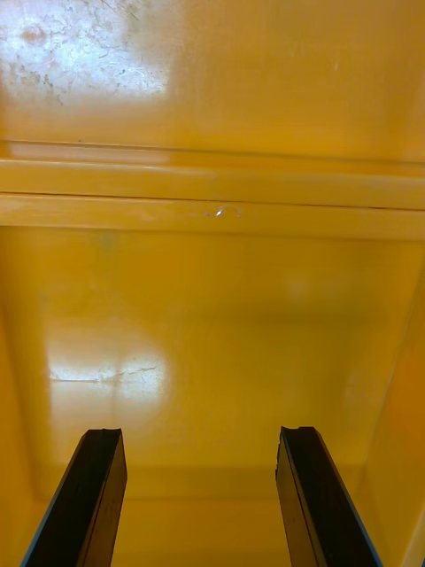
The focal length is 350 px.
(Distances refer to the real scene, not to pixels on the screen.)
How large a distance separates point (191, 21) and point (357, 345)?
244 millimetres

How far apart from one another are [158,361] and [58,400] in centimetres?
9.0

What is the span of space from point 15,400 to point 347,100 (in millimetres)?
318

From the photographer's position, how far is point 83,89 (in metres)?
0.20

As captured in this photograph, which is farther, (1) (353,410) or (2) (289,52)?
(1) (353,410)

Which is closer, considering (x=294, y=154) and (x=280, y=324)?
(x=294, y=154)

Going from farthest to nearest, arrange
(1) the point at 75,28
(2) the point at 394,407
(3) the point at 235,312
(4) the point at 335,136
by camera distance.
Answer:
(2) the point at 394,407 → (3) the point at 235,312 → (4) the point at 335,136 → (1) the point at 75,28

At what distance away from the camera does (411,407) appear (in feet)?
0.85

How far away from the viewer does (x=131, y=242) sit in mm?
232

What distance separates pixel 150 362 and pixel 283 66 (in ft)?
0.71

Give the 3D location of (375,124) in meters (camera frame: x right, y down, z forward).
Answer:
(0.106, -0.092, 0.212)

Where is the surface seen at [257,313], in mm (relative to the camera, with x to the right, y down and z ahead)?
(39, 28, 255)

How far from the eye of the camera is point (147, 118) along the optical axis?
0.675ft

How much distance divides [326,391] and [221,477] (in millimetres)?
127

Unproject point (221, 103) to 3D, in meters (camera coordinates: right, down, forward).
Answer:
(0.010, -0.101, 0.204)

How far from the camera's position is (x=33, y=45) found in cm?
19.0

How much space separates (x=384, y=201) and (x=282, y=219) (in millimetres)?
49

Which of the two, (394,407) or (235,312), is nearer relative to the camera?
(235,312)

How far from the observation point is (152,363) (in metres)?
0.27

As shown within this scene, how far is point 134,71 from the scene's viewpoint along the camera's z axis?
0.20m

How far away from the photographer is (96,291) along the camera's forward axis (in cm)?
24.4

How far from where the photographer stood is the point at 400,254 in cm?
24.3

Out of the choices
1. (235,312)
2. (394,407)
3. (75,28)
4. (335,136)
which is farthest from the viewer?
(394,407)
